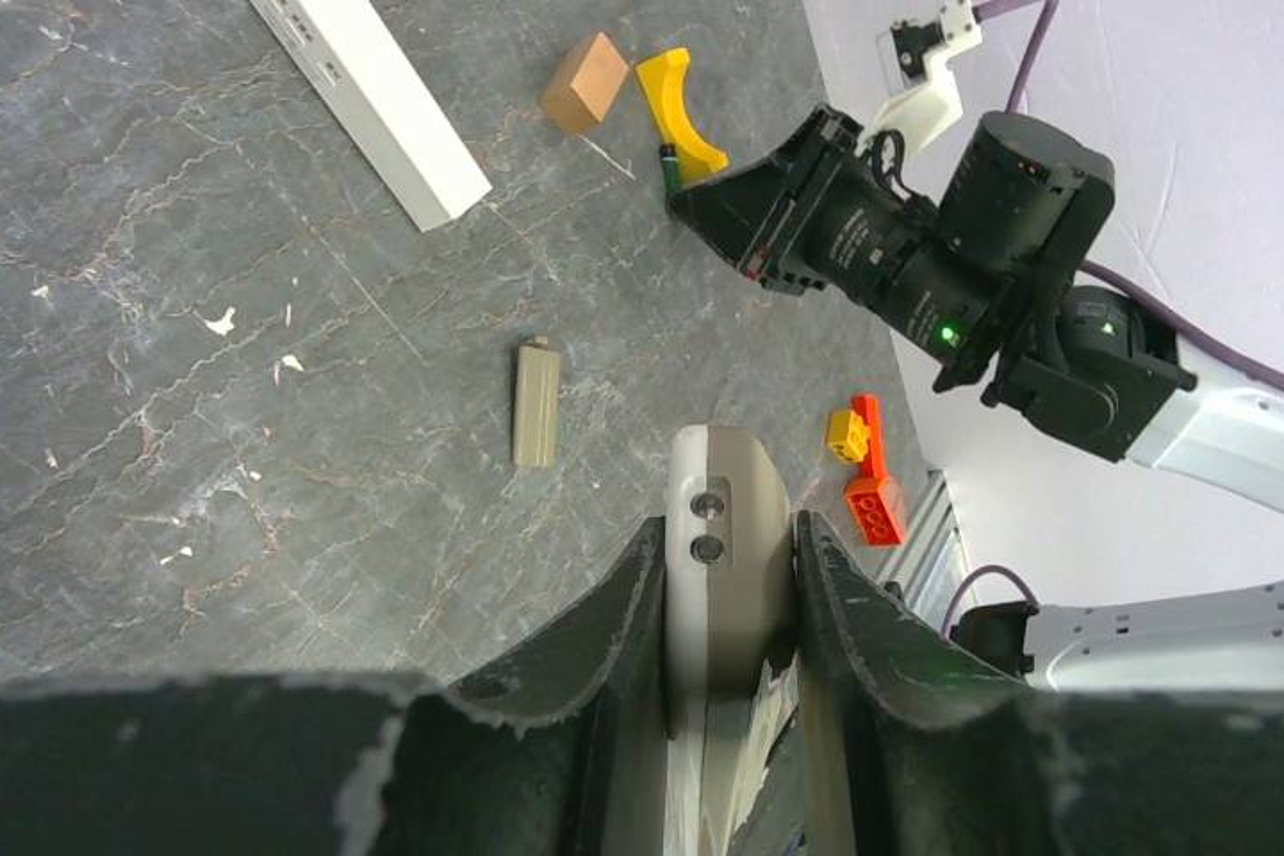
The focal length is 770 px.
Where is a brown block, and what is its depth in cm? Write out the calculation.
Position in the image: (578, 97)
Edge pixels: (561, 67), (611, 101)
Span in the image = sqrt((611 - 561)^2 + (101 - 67)^2) = 60 px
Real span: about 2.9 cm
Depth = focal length * real span / span in the image = 770 * 2.9 / 60 = 37.2 cm
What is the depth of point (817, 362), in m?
0.639
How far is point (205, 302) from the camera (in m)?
0.253
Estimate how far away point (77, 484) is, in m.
0.219
